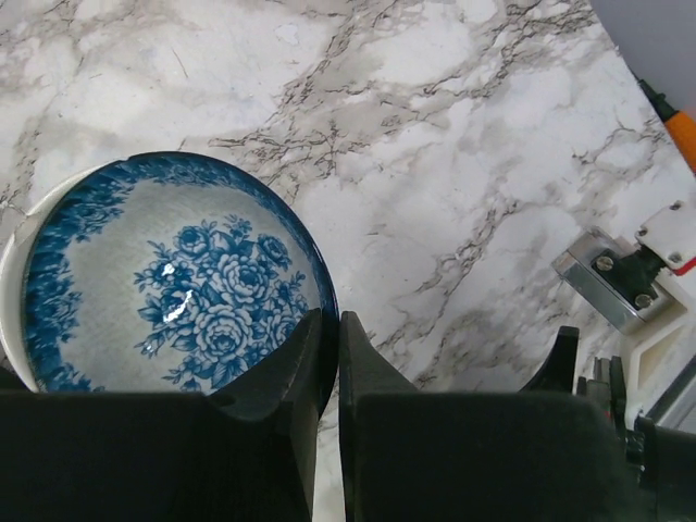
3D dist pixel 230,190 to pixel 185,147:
0.110 m
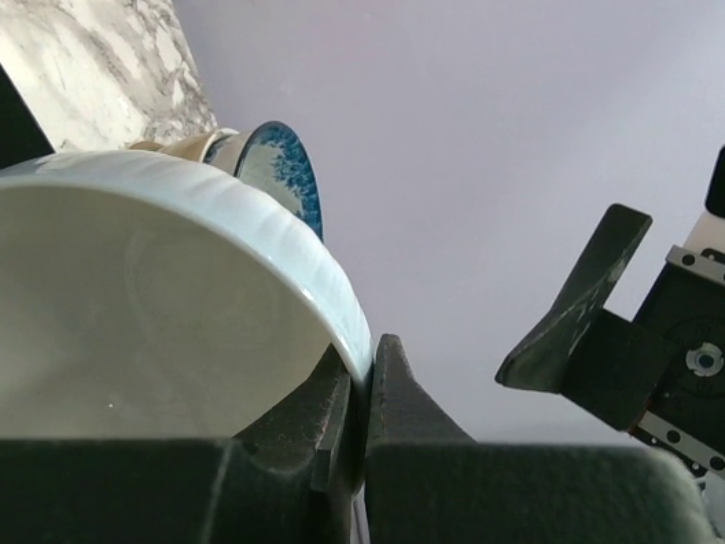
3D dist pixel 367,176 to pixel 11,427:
0.537 m
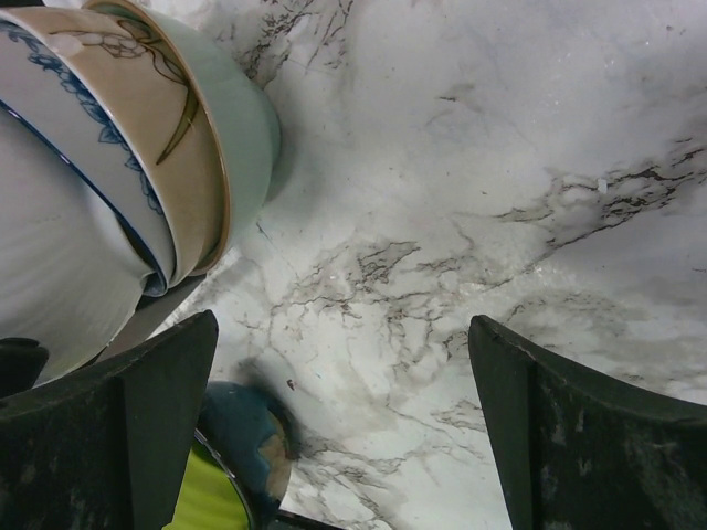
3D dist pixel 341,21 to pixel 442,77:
0.051 m
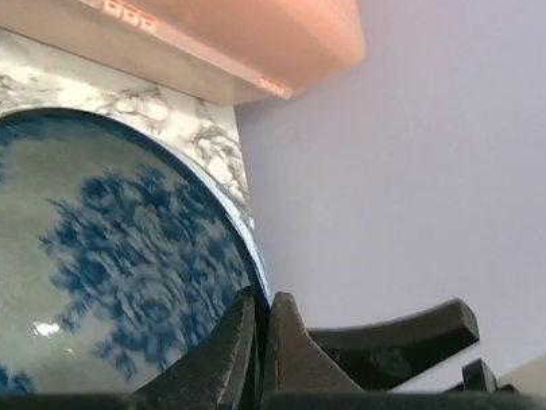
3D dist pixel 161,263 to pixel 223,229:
0.031 m
